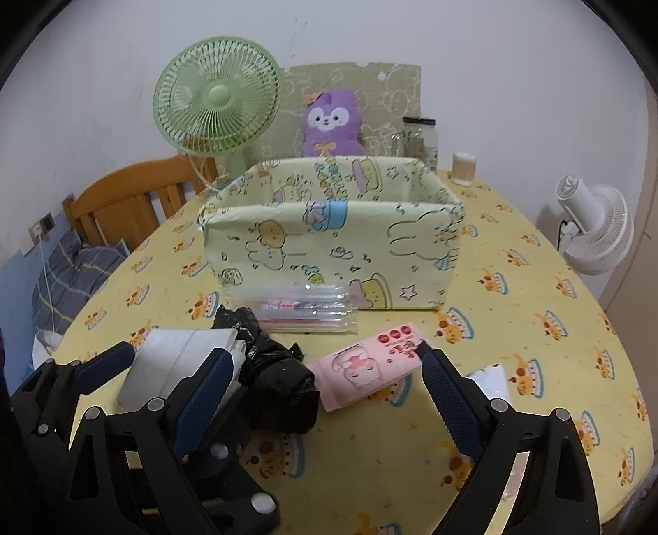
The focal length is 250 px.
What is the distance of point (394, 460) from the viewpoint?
0.388 feet

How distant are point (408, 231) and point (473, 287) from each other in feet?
0.40

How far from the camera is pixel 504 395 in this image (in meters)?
0.12

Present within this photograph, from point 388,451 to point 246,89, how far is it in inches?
18.35

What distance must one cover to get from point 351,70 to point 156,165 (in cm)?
61.6

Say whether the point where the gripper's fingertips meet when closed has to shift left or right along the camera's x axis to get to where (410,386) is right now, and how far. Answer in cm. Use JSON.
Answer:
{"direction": "right", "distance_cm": 5.6}

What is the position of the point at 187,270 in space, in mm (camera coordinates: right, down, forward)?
(-176, -14, 286)

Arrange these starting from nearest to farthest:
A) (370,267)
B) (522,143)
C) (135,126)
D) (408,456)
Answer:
(408,456) < (370,267) < (522,143) < (135,126)

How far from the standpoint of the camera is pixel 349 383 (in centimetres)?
15.4

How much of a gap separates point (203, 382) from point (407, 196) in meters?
0.28

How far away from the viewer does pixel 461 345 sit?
176 mm

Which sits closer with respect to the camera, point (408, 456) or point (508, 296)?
point (408, 456)

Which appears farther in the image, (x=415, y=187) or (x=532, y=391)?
(x=415, y=187)

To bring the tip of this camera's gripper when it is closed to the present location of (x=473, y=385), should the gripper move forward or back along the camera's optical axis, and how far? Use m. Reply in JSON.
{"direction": "back", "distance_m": 0.052}

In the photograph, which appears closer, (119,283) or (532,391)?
(532,391)

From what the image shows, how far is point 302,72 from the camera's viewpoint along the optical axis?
0.45 meters

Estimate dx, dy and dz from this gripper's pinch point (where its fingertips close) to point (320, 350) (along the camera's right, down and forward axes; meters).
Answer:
(-0.006, 0.015, 0.057)

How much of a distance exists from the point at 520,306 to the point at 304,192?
27.3cm

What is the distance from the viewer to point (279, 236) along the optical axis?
17.1 centimetres

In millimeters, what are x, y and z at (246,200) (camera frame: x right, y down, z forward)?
(-82, -82, 239)

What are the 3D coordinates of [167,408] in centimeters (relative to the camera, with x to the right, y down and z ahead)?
(-5.4, 4.3, 6.6)

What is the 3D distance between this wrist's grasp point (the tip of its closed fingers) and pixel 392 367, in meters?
0.06

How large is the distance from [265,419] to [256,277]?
11.2cm

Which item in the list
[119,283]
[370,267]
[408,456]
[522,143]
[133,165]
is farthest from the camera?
[133,165]

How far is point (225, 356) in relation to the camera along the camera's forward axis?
0.339 ft

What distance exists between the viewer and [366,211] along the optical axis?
5.95 inches

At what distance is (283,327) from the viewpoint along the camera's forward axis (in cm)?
19.2
